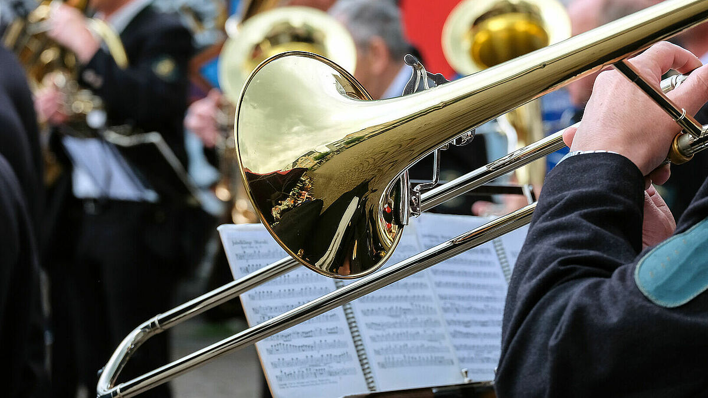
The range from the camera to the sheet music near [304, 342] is 1.32 meters.
